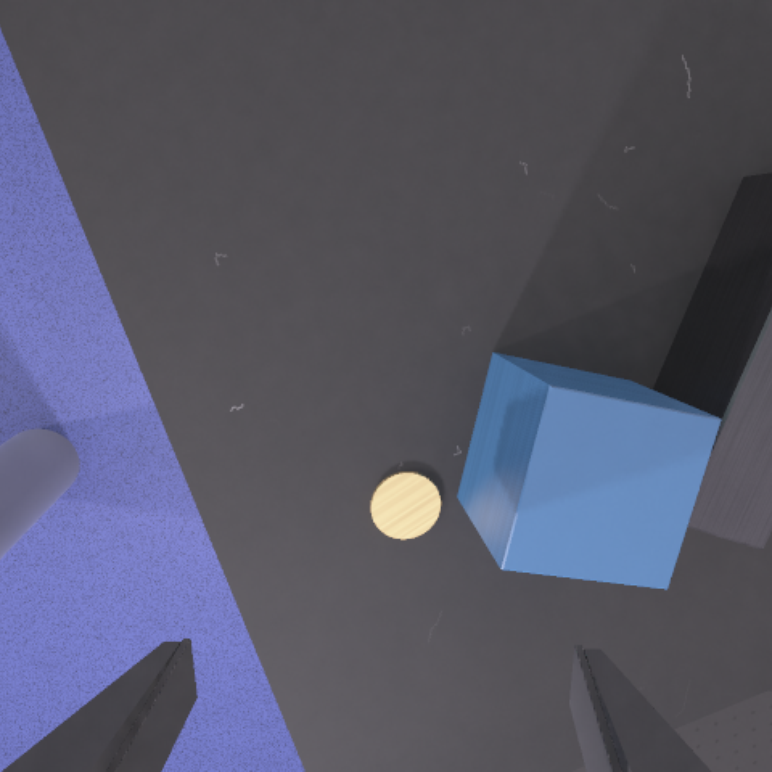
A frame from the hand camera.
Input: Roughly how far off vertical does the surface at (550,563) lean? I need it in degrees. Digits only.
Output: 90
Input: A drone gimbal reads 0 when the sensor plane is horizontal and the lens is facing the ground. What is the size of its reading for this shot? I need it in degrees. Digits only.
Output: 14
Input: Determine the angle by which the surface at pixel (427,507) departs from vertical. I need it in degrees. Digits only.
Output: 90
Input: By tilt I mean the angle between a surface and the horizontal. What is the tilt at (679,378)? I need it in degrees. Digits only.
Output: 90
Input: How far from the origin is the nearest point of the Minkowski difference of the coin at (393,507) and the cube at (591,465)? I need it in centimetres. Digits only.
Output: 0.6
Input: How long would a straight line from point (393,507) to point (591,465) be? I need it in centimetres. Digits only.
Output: 7.1
